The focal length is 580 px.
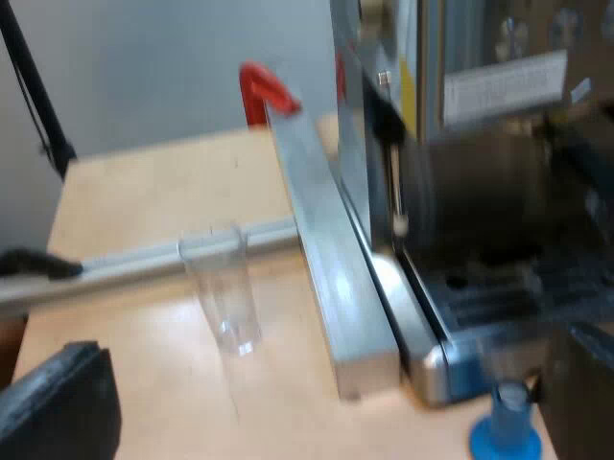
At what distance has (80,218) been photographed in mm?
715

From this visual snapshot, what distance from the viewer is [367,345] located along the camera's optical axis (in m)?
0.450

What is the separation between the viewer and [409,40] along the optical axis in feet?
1.018

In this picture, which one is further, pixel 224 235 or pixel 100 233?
pixel 100 233

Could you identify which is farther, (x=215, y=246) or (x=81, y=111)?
(x=81, y=111)

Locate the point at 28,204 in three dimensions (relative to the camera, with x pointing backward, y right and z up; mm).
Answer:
(-1392, -679, 95)

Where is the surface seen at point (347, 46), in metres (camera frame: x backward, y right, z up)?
(-0.463, 0.026, 0.157)

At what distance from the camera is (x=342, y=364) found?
0.446 m

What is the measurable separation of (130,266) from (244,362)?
0.550 ft

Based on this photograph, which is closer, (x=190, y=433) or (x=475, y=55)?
(x=475, y=55)

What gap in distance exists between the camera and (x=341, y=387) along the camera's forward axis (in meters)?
0.463

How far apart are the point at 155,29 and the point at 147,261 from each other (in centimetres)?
79.3

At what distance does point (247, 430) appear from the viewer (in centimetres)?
46.7

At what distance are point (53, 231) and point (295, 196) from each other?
30.7 centimetres

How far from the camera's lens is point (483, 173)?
49.6 cm

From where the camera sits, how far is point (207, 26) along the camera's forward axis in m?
1.237

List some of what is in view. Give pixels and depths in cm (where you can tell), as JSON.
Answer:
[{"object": "espresso machine", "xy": [451, 144]}, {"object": "blue tamper", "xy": [505, 433], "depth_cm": 39.3}, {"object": "aluminium rail", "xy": [326, 249], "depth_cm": 53.9}, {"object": "clear measuring glass", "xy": [225, 292]}, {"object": "red clamp", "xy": [264, 90], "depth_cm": 77.3}, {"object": "drip tray", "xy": [498, 296], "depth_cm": 46.4}]

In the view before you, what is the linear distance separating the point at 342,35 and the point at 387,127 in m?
0.096
